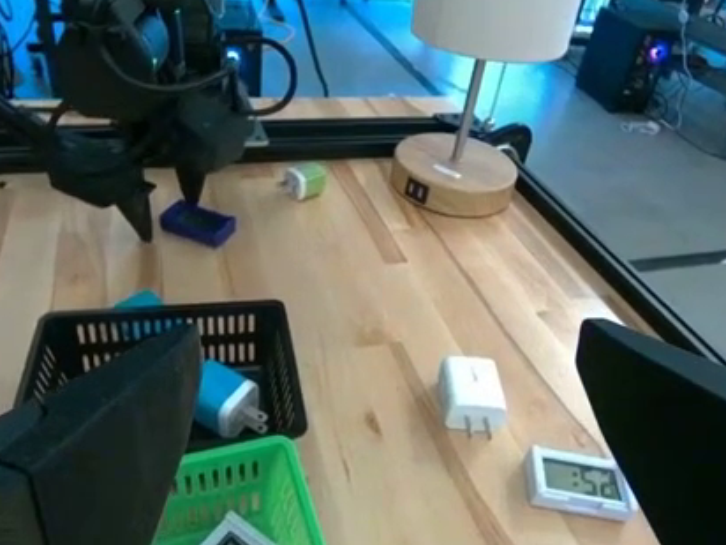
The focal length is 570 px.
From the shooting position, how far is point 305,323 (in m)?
0.46

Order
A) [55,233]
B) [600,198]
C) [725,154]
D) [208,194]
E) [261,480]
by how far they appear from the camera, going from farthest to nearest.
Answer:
[725,154]
[600,198]
[208,194]
[55,233]
[261,480]

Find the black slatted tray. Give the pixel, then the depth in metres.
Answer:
(251, 341), 0.401 metres

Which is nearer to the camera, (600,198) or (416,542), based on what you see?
(416,542)

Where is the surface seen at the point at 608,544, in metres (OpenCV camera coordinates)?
(0.146, 0.161, 0.347)

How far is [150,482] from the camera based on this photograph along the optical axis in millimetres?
85

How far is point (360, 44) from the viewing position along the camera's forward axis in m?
3.69

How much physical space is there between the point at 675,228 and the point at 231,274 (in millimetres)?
2361

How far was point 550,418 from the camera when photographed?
416mm

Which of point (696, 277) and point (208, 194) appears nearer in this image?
point (208, 194)

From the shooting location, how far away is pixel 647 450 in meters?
0.09

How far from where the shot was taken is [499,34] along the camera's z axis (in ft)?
1.66

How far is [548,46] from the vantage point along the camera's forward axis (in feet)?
1.71

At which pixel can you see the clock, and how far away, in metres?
[196, 223], 0.529 metres

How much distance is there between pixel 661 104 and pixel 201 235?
3.58 m

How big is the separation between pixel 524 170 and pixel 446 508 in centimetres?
44.9

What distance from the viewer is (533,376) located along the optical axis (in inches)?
17.61

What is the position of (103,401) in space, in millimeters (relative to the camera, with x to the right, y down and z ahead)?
(-33, 16, 73)

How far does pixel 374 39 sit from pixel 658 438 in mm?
4067
